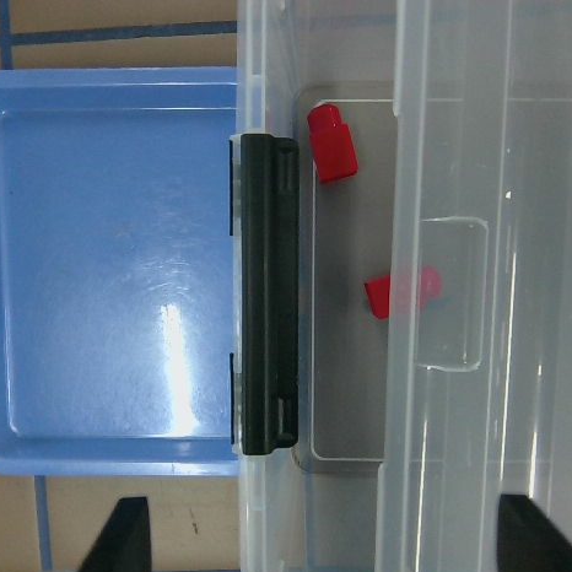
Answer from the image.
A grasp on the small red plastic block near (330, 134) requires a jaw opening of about 3.2 centimetres.
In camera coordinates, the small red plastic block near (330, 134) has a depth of 43.7 centimetres.
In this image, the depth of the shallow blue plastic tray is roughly 48.7 centimetres.
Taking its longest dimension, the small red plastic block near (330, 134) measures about 6.0 centimetres.
